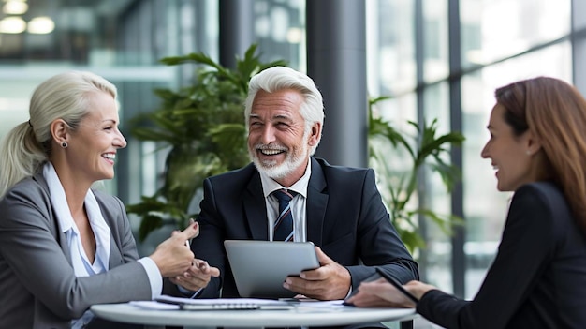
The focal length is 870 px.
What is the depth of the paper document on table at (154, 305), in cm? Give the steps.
Edges: (128, 303), (179, 307)
True size ≈ 13.1 cm
Apparent size = √((179 - 128)² + (307 - 303)²) = 51 px
Distance = focal length × true size / apparent size = 870 × 13.1 / 51 = 223.5 cm
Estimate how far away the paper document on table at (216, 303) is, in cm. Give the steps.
Edges: (156, 301), (293, 305)
True size ≈ 35.0 cm
Apparent size = √((293 - 156)² + (305 - 301)²) = 137 px
Distance = focal length × true size / apparent size = 870 × 35.0 / 137 = 222.3 cm
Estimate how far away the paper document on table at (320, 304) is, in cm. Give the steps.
Edges: (297, 305), (344, 305)
True size ≈ 12.8 cm
Apparent size = 344 - 297 = 47 px
Distance = focal length × true size / apparent size = 870 × 12.8 / 47 = 236.9 cm
